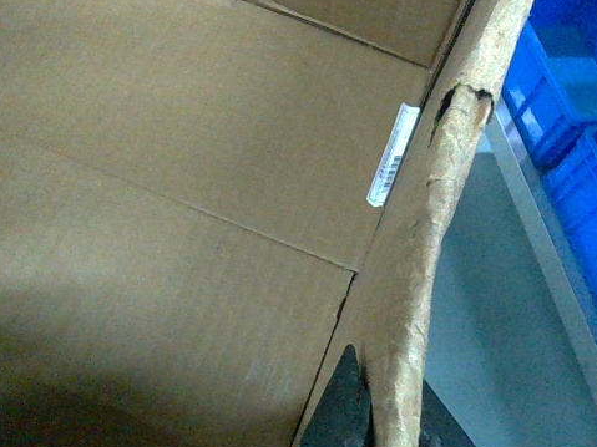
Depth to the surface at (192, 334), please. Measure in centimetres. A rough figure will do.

about 25 centimetres

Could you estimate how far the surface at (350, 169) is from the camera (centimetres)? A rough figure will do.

about 29 centimetres

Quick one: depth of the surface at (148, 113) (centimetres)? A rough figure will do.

about 30 centimetres

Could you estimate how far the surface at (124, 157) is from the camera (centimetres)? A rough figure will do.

about 29 centimetres

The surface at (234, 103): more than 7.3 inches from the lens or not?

yes

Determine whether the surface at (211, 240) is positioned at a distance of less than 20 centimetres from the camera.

no

